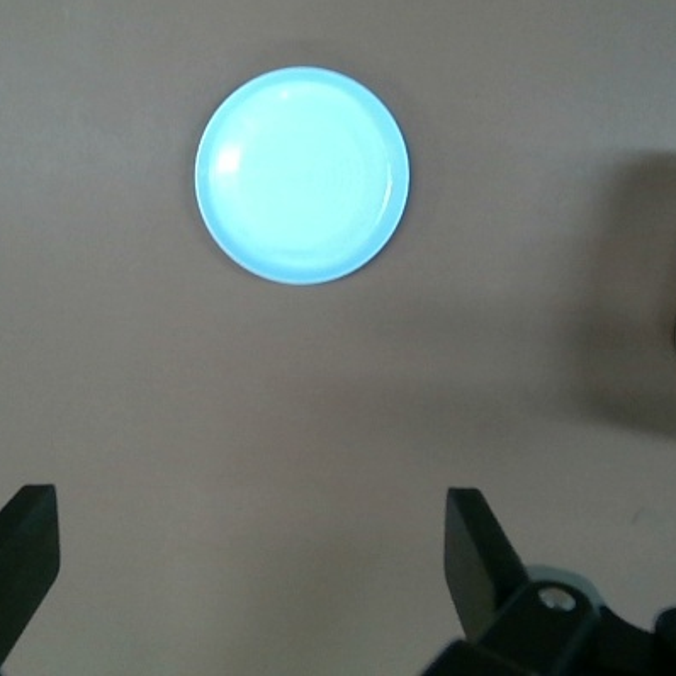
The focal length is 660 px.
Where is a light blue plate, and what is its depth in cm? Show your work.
Location: (299, 157)
Edges: (302, 68), (302, 282)
Apparent span = 282 − 68 = 214 px
Actual span ≈ 18.5 cm
Depth = focal length × actual span ÷ apparent span = 660 × 18.5 ÷ 214 = 57.1 cm
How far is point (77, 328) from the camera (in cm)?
59.9
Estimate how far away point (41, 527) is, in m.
0.14
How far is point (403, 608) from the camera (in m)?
0.62
